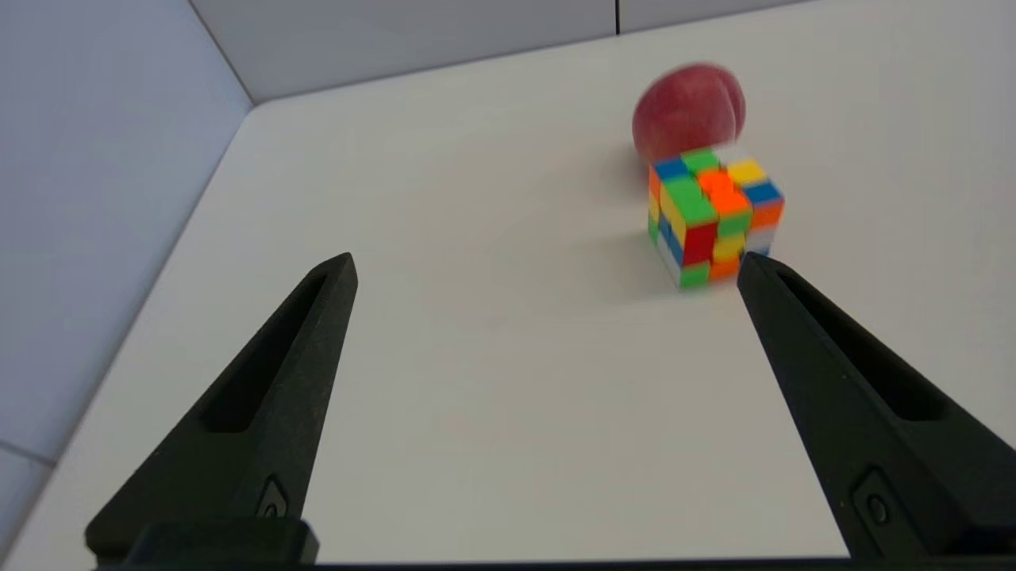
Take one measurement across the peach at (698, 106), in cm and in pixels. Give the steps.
Actual span ≈ 7.1 cm
Edges: (632, 124), (743, 94)
Span in the image = √((743 - 632)² + (124 - 94)²) = 115 px
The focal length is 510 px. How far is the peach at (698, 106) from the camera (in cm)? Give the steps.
Depth = focal length · actual span / span in the image = 510 · 7.1 / 115 = 31.5 cm
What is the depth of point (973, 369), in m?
0.254
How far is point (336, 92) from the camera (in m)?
0.552
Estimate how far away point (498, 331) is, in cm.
32.1
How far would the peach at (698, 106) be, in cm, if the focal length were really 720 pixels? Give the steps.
Depth = focal length · actual span / span in the image = 720 · 7.1 / 115 = 44.5 cm
